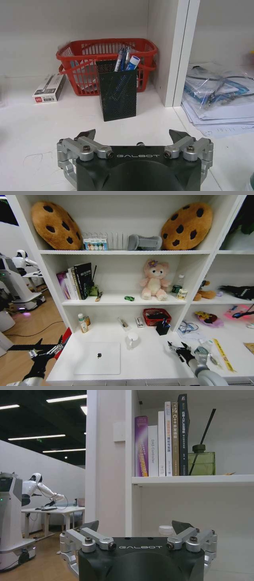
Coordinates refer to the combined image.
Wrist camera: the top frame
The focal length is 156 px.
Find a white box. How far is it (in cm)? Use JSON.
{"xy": [49, 87], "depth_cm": 42.4}
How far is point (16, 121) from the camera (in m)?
0.338
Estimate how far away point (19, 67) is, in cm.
53.0
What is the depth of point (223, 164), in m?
0.238
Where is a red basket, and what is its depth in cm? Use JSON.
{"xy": [107, 56], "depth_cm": 34.2}
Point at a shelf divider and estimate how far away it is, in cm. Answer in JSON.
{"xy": [178, 52], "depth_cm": 30.2}
